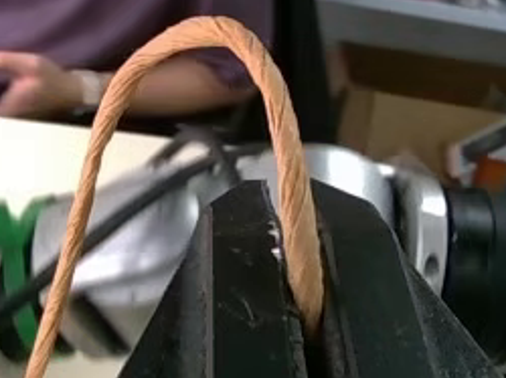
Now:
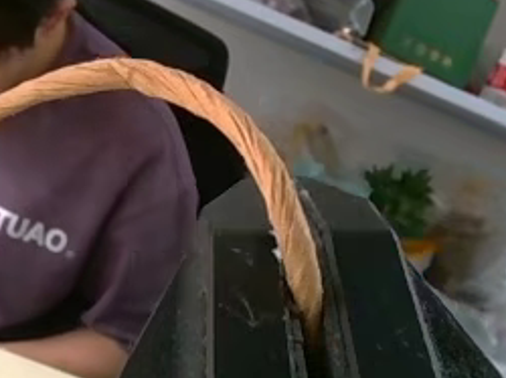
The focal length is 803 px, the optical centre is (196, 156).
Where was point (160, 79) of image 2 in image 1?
moved
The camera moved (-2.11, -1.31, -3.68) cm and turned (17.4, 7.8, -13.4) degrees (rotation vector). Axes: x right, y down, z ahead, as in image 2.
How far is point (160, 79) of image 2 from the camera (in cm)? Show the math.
In image 1: it moved, so can't triangulate
Depth by eye ≈ 9.5 cm
